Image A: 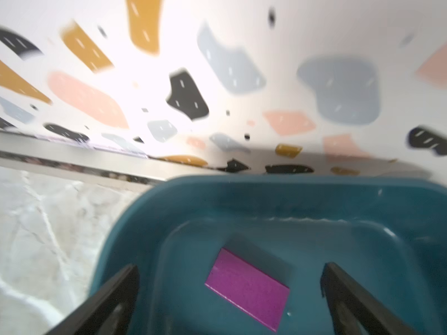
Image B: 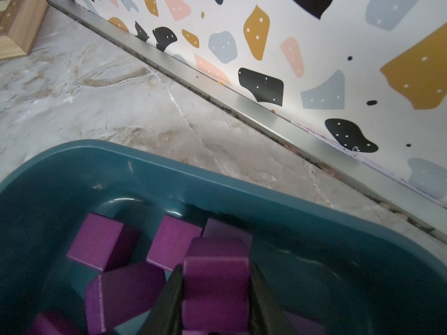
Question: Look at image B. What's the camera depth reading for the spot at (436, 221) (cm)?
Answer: ~17.2 cm

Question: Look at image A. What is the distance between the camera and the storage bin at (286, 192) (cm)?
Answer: ~13.4 cm

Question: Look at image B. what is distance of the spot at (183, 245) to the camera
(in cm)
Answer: ~12.2 cm

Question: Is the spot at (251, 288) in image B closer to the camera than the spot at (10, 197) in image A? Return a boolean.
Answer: true

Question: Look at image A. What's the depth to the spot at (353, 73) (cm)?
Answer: ~9.6 cm

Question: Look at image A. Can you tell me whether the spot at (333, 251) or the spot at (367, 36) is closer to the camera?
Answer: the spot at (367, 36)

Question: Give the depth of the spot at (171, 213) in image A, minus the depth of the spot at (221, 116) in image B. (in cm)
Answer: -4.7 cm

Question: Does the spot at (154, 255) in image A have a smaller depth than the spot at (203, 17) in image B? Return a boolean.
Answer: true

